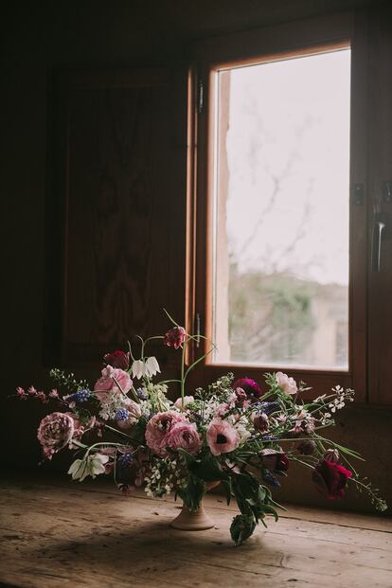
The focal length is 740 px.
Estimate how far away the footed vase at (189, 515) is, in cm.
209.6
